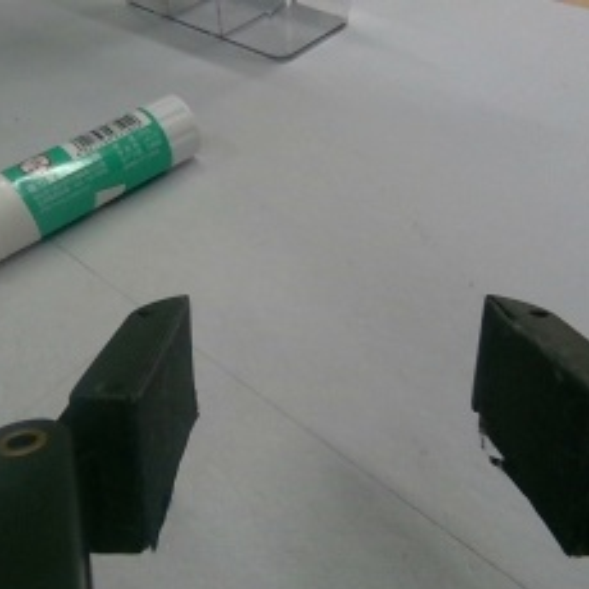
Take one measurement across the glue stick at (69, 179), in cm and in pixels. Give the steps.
Physical span: about 2.4 cm
Endpoints: (54, 149), (86, 213)
Span in the image = sqrt((86 - 54)^2 + (213 - 149)^2) = 72 px
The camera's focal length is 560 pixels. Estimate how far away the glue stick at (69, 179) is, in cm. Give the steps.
Depth = focal length * physical span / span in the image = 560 * 2.4 / 72 = 18.7 cm
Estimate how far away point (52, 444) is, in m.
0.066
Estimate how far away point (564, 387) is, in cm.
7.5
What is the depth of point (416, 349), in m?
0.164
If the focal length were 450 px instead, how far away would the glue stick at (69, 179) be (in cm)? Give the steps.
Depth = focal length * physical span / span in the image = 450 * 2.4 / 72 = 15.0 cm
